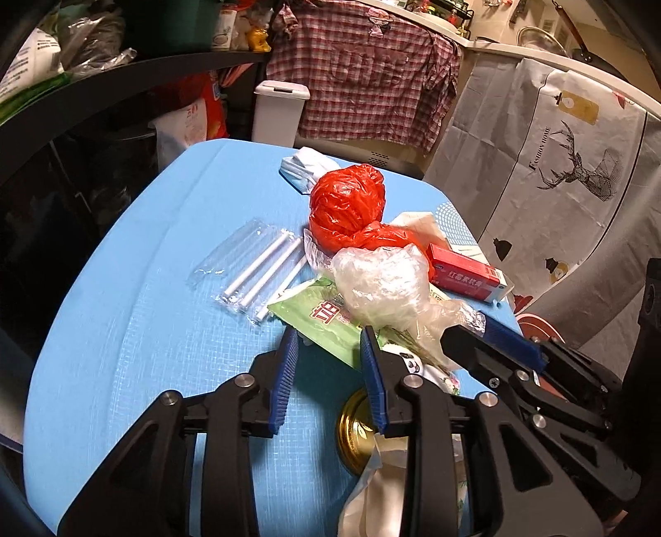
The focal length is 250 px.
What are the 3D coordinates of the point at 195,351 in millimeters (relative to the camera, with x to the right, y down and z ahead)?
(-89, 54, 144)

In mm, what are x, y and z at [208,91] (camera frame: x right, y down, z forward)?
(-334, -484, 508)

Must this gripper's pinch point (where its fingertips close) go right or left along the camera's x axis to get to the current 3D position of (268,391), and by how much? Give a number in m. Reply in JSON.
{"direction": "left", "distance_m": 0.021}

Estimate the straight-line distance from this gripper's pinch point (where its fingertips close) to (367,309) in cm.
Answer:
2.5

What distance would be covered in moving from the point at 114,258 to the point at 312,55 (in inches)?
40.56

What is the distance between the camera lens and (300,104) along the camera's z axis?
74.3 cm

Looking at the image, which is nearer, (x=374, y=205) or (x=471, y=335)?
(x=471, y=335)

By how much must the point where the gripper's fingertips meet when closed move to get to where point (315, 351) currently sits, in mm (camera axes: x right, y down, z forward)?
(-11, 23, 41)

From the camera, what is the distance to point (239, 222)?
0.237m

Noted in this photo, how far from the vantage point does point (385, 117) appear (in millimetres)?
961

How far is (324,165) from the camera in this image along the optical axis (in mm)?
304

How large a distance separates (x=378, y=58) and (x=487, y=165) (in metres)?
0.623

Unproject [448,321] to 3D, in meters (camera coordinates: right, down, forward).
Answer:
(0.068, 0.031, 0.135)

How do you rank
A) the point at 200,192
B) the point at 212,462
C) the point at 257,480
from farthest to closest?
the point at 200,192 > the point at 257,480 > the point at 212,462

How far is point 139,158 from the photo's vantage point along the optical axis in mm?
329

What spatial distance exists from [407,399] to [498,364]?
2.26 inches

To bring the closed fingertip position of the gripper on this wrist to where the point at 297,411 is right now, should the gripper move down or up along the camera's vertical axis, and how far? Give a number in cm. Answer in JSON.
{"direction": "down", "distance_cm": 5.3}

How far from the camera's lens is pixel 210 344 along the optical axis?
0.494 ft

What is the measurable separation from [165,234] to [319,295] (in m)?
0.163

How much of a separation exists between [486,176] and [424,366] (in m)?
0.759

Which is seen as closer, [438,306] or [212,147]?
[438,306]

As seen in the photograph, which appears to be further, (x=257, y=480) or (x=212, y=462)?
(x=257, y=480)

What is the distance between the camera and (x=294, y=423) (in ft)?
0.437

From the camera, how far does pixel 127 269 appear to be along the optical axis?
0.163m

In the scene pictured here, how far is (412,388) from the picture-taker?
0.072 metres

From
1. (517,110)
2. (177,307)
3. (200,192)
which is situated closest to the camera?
(177,307)

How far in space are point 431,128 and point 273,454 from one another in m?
1.218
